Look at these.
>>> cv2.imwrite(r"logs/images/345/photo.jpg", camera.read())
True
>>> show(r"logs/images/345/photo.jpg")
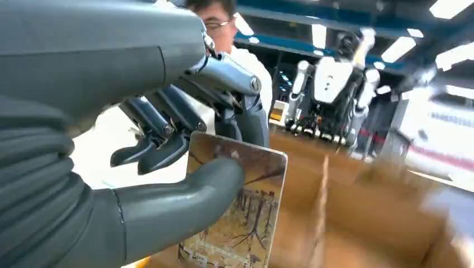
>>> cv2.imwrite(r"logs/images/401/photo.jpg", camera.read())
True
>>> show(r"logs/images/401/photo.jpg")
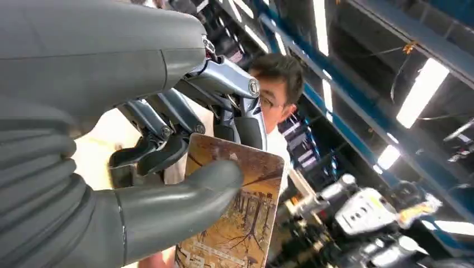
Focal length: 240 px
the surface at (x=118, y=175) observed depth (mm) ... 510
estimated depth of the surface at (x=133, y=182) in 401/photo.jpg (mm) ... 544
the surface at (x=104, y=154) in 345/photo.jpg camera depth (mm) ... 472
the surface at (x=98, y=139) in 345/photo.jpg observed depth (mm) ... 521
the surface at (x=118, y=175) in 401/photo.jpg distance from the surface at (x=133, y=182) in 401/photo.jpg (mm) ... 45
